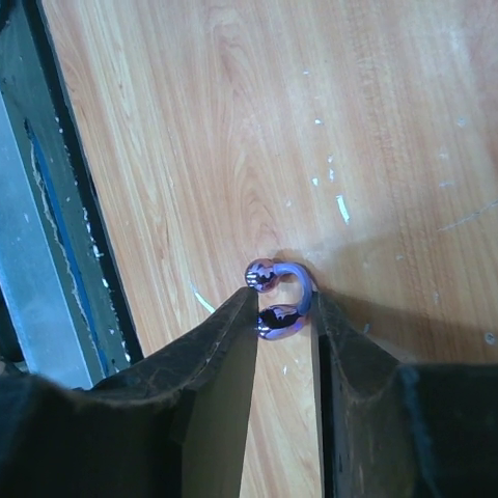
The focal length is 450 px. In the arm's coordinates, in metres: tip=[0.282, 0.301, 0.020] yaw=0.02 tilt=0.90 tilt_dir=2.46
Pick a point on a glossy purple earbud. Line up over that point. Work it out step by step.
Glossy purple earbud: pixel (282, 316)
Where the gripper would land: (306, 289)
Gap right in the image ≈ -0.006 m
Gap up in the image ≈ -0.010 m
Image right, in the arm's axes = (cos(yaw), sin(yaw)) = (cos(0.02), sin(0.02)) = (1.000, 0.020)
Image up, in the arm's axes = (-sin(yaw), cos(yaw)) = (-0.020, 1.000)
Move = gap right × image right + gap up × image up = -0.006 × (1.000, 0.020) + (-0.010) × (-0.020, 1.000) = (-0.006, -0.010) m
Goal = tip + move = (0.282, 0.301) + (-0.006, -0.010) = (0.276, 0.291) m
Length of the move = √((-0.006)² + (-0.010)²) = 0.012 m
Lined up before moving (within 0.02 m)? 0.012 < 0.02, so yes
